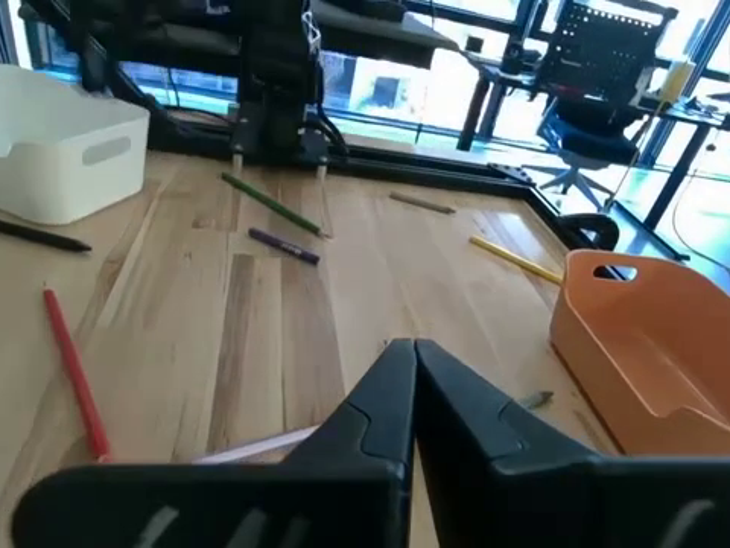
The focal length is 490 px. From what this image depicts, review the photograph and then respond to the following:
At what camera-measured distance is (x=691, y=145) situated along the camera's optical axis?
2.918 meters

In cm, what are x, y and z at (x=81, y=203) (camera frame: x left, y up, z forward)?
(25.7, 6.4, 44.8)

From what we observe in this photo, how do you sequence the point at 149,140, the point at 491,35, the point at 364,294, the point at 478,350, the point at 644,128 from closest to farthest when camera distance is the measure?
1. the point at 478,350
2. the point at 364,294
3. the point at 149,140
4. the point at 644,128
5. the point at 491,35

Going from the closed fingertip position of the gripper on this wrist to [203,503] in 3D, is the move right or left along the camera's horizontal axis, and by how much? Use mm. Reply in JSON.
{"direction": "left", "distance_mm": 24}

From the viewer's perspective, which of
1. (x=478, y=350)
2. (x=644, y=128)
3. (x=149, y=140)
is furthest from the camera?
(x=644, y=128)

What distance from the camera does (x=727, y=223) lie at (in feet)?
11.817

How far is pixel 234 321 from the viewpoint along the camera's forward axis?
1.257 ft

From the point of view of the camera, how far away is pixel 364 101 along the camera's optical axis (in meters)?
3.512

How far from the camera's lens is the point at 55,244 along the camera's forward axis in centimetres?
41.2

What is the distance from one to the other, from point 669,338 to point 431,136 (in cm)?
329.7

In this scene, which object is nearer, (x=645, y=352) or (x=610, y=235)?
(x=645, y=352)

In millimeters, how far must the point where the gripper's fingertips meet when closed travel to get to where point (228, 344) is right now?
277

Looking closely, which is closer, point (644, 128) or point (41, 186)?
point (41, 186)

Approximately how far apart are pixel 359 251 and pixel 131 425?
28.0 cm

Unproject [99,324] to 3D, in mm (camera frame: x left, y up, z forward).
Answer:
(188, -36, 351)

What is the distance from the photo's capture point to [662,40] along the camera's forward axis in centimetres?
221.9

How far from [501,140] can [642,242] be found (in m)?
1.261

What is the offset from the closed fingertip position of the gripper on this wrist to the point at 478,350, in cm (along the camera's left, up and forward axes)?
(-8.4, -4.6, 30.6)

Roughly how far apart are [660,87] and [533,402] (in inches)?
112.79

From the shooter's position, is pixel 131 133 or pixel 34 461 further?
pixel 131 133

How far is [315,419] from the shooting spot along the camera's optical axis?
12.67 inches

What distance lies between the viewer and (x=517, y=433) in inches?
2.56

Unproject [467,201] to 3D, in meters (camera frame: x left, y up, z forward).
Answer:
(-0.143, 0.101, 0.685)

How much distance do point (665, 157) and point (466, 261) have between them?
12.898ft

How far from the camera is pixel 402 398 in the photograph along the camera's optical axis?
0.248 ft

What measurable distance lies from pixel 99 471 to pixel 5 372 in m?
0.338

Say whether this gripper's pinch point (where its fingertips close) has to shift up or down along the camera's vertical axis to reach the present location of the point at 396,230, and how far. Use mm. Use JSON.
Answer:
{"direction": "up", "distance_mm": 68}
